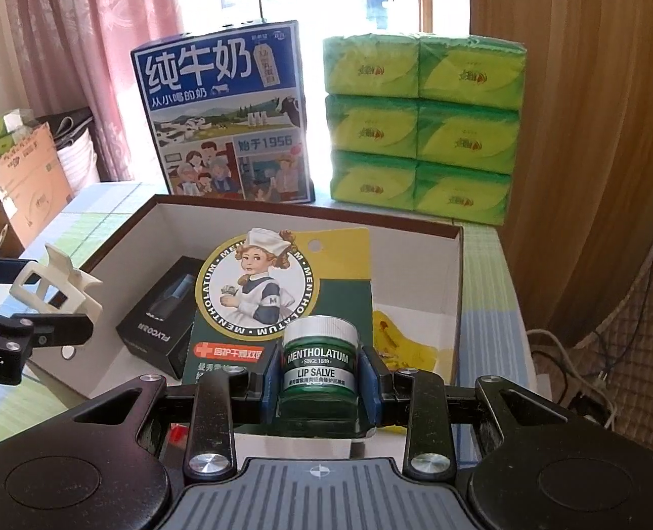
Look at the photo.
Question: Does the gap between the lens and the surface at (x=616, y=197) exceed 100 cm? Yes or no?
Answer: No

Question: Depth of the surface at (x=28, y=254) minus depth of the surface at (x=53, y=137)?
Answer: -64.7 cm

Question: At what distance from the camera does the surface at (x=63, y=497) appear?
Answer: 3.9 cm

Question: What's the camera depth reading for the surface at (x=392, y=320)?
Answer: 40.1 cm

